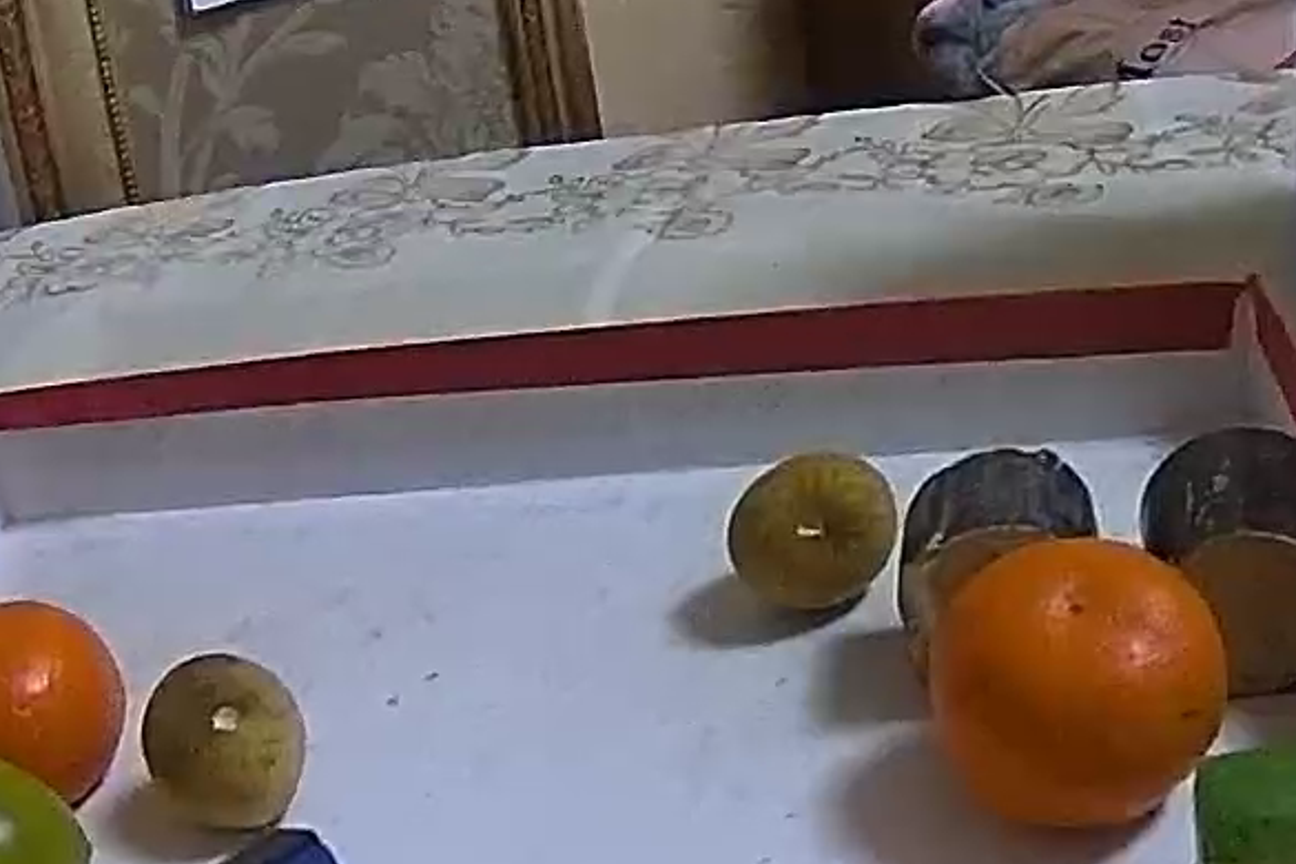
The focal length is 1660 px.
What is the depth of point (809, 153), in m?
0.612
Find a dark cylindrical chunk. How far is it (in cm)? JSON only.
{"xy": [1237, 504], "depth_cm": 26.1}
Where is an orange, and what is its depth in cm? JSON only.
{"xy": [1075, 652], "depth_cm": 22.8}
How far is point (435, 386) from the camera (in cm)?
36.4
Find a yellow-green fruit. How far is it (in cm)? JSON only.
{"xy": [818, 523], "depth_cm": 29.3}
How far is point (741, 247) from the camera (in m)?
0.512
